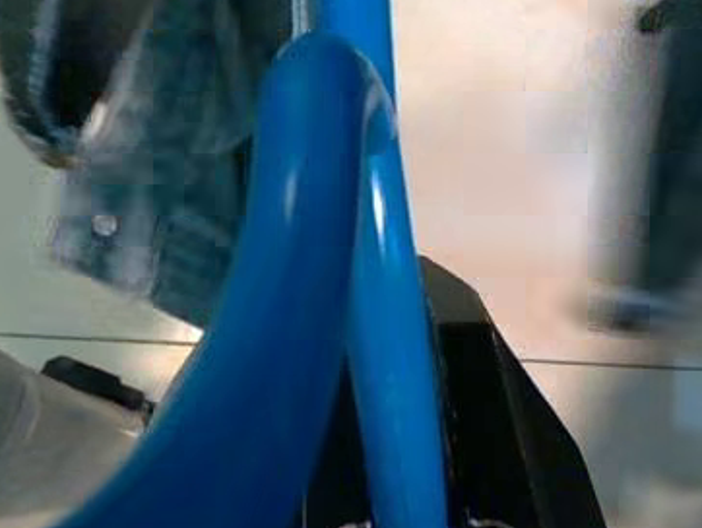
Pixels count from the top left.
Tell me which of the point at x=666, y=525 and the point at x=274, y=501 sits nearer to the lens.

the point at x=274, y=501

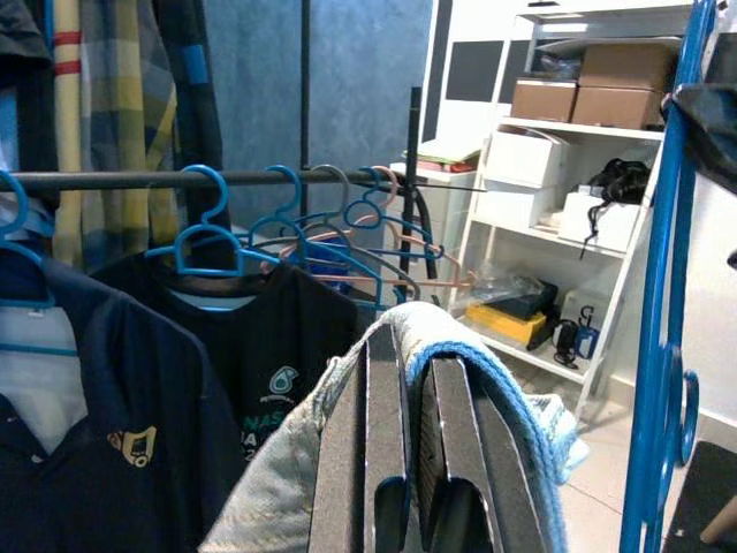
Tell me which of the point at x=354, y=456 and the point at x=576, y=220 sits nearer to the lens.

the point at x=354, y=456

